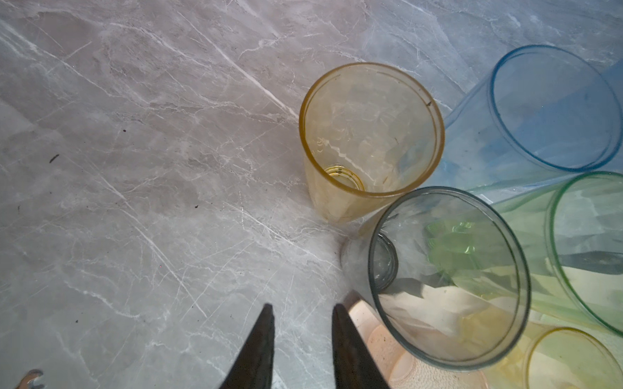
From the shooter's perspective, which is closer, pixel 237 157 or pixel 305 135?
pixel 305 135

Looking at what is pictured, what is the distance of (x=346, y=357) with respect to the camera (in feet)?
0.231

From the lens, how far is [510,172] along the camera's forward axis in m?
0.160

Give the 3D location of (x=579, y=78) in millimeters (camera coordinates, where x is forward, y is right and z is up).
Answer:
(160, 179, 72)

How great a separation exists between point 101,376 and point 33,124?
274 millimetres

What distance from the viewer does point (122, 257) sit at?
0.242m

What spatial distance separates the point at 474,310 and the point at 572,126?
0.138 metres

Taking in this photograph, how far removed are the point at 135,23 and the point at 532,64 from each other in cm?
43.2

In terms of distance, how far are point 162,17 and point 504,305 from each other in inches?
17.70

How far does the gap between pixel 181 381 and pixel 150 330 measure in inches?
2.14

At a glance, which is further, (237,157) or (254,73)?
(254,73)

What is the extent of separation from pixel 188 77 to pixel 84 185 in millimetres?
166

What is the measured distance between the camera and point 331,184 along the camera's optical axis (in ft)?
0.411

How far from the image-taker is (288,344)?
0.238m

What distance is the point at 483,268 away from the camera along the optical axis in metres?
0.147

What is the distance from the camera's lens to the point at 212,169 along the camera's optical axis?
10.52 inches

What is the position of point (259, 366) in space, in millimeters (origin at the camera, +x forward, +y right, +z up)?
(66, -15, -44)

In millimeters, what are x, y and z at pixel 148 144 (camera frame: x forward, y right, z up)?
(268, -191, 56)

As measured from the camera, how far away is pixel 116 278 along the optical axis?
238 mm

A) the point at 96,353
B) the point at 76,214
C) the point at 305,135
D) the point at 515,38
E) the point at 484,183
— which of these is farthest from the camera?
the point at 515,38

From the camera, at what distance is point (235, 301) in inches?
9.51

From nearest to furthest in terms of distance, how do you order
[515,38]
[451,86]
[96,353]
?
1. [96,353]
2. [451,86]
3. [515,38]

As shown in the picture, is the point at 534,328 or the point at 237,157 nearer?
the point at 534,328
